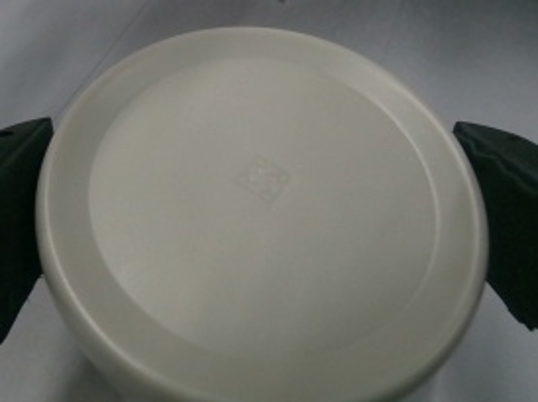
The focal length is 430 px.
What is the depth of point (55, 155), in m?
0.076
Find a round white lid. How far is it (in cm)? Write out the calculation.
Position in the image: (262, 234)
Endpoints: (38, 220), (484, 220)
Size in the image = 484 - 38 = 446 px
True size ~ 7.7 cm
Depth = focal length * true size / size in the image = 430 * 7.7 / 446 = 7.4 cm
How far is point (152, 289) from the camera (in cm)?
6.8
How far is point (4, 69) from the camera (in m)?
0.146
